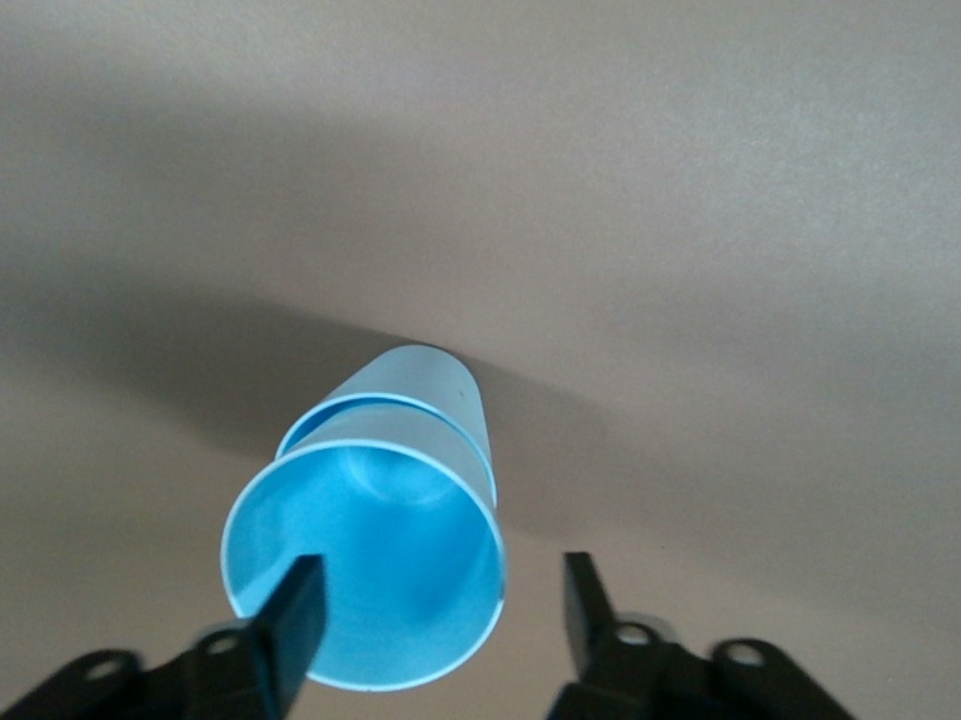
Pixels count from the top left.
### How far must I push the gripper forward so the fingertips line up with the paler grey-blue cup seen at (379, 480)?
About 0.090 m along the axis.

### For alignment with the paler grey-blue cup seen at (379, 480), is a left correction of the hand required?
yes

